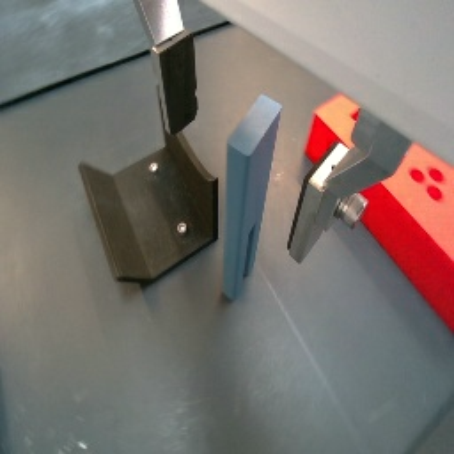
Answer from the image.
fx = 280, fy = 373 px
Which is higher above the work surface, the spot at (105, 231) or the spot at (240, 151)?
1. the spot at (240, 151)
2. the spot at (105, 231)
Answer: 1. the spot at (240, 151)
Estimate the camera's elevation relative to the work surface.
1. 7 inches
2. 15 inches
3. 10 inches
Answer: 3. 10 inches
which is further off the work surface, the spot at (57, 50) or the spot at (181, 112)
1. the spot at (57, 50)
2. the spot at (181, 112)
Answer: 2. the spot at (181, 112)
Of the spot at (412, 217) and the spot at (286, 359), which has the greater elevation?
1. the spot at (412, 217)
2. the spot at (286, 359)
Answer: 1. the spot at (412, 217)
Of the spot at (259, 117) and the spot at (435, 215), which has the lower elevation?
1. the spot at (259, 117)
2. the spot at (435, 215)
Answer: 2. the spot at (435, 215)
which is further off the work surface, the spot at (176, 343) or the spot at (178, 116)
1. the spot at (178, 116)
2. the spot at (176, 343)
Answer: 1. the spot at (178, 116)
